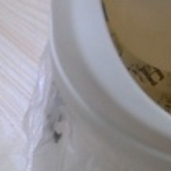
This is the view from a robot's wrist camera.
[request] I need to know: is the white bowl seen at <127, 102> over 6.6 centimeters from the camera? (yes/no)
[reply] yes
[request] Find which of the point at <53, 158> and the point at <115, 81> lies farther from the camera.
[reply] point at <53, 158>
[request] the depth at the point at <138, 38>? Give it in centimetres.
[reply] 13.5
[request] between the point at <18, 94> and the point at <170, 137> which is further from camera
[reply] point at <18, 94>
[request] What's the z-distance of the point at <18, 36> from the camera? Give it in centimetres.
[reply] 33.0
